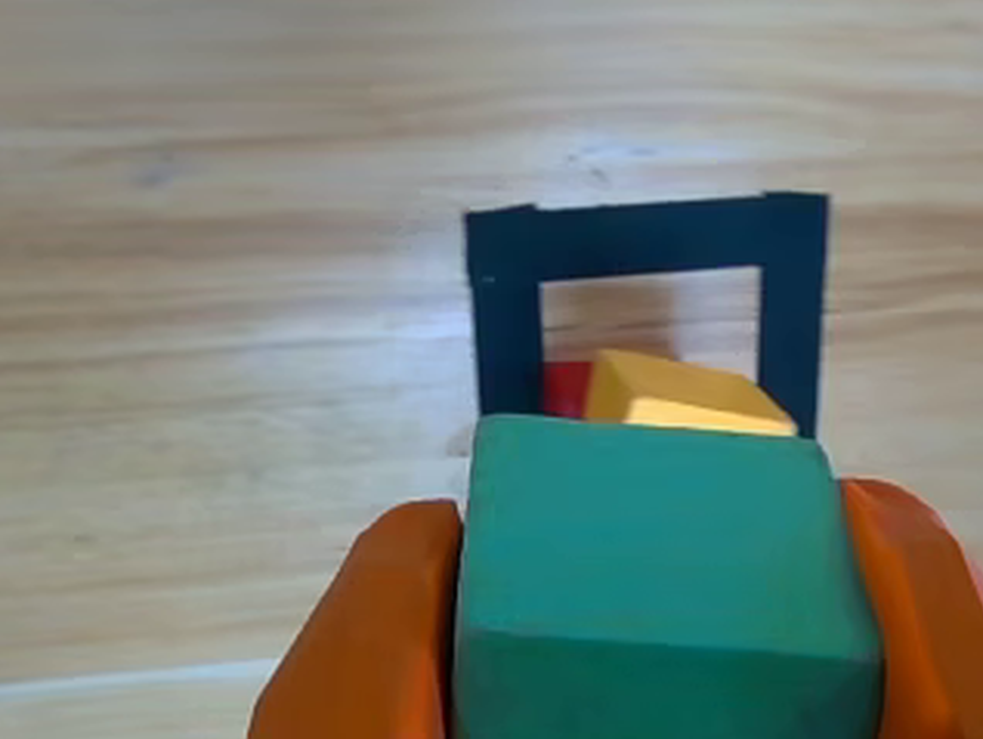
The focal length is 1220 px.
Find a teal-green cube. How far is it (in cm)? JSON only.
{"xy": [669, 663], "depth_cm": 11.4}
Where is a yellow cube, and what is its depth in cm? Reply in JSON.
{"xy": [635, 391], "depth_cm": 27.3}
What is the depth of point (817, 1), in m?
0.32
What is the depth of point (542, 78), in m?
0.32
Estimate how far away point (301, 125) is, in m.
0.31
